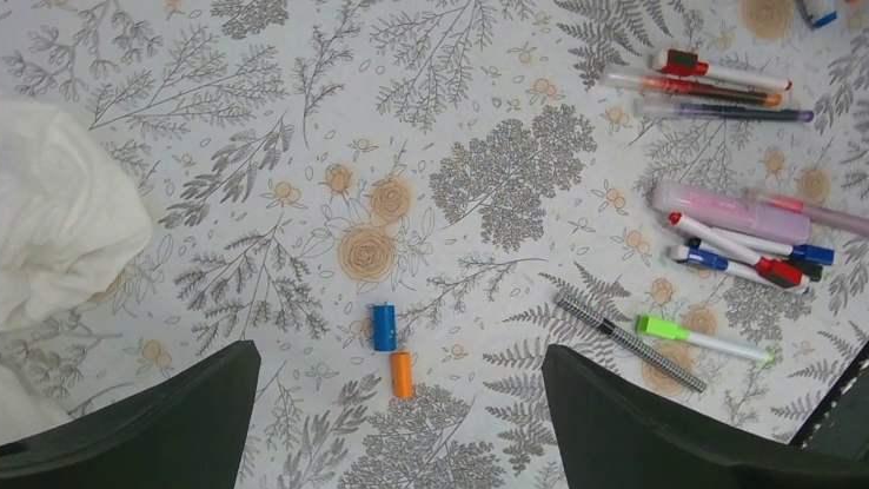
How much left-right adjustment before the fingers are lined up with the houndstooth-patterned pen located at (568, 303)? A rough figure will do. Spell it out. right eleven centimetres
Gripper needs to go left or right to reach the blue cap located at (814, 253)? right
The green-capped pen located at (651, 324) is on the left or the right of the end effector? right
